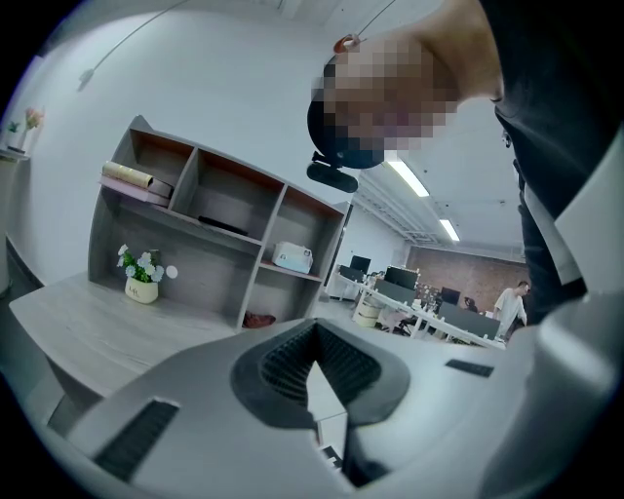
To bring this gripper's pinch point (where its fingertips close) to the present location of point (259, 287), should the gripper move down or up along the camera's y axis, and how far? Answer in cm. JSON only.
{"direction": "down", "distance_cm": 10.2}

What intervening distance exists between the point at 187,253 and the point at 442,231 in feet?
16.46

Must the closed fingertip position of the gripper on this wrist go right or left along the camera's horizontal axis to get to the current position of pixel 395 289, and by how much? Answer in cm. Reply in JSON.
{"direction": "right", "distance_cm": 131.8}

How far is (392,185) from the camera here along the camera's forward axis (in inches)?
100.76

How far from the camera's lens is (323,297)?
3.37 meters

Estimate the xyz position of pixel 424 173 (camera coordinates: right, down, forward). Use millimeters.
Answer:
(1809, -1234, 1895)

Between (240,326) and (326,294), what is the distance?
10.396ft

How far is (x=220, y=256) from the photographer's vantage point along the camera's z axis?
1.604ft

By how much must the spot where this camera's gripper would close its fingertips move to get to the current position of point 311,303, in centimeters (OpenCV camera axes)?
(-1.5, 16.0, 44.9)

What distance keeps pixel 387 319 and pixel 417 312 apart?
2.877ft

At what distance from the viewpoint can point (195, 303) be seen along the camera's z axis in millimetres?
460

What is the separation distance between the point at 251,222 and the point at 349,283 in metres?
2.94

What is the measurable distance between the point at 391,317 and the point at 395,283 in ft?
2.25

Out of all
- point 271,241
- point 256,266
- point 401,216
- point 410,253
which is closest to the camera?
point 256,266

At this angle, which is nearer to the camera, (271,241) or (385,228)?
(271,241)

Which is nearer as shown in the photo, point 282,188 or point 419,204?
point 282,188

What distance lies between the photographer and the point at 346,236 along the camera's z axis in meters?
3.64

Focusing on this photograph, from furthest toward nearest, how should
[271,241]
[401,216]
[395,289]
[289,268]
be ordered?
1. [401,216]
2. [395,289]
3. [271,241]
4. [289,268]

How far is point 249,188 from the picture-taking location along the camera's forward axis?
499 mm

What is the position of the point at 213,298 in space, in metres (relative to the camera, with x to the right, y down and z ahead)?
(-0.387, 0.190, 0.489)

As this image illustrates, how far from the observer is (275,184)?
18.32 inches

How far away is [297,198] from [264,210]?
0.440 feet

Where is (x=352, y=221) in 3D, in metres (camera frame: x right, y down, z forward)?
(1.006, -0.718, 3.658)

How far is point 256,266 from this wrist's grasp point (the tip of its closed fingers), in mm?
373

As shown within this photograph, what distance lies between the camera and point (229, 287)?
51.4 cm

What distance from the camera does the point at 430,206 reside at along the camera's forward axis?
241.8 cm

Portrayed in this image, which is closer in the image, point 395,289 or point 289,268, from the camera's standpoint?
point 289,268
